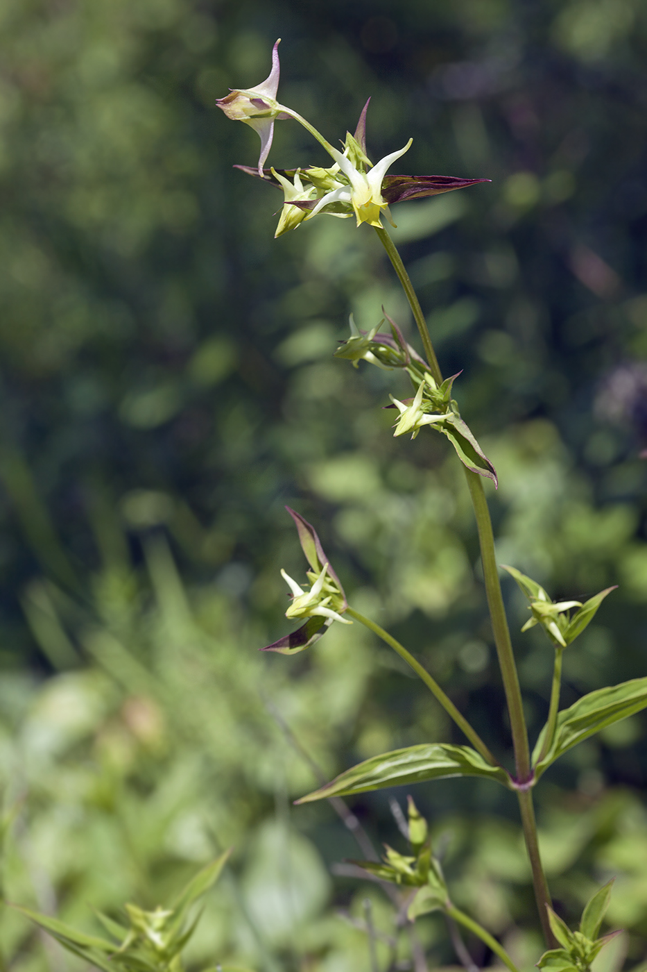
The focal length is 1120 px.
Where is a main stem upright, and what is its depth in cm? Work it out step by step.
Pixel: (496, 620)
Edges: (380, 226), (550, 945)
Span in the image = √((550 - 380)² + (945 - 226)²) = 739 px
True span ≈ 14.3 cm
Distance = focal length · true span / span in the image = 1120 · 14.3 / 739 = 21.7 cm
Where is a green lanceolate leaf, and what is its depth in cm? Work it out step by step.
Pixel: (409, 769)
Edges: (296, 800), (501, 767)
Span in the image = √((501 - 296)² + (800 - 767)²) = 208 px
True span ≈ 4.1 cm
Distance = focal length · true span / span in the image = 1120 · 4.1 / 208 = 22.1 cm
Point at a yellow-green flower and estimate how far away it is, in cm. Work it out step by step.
Pixel: (360, 187)
Edges: (307, 218), (411, 138)
Span in the image = √((411 - 307)² + (218 - 138)²) = 131 px
True span ≈ 2.3 cm
Distance = focal length · true span / span in the image = 1120 · 2.3 / 131 = 19.7 cm
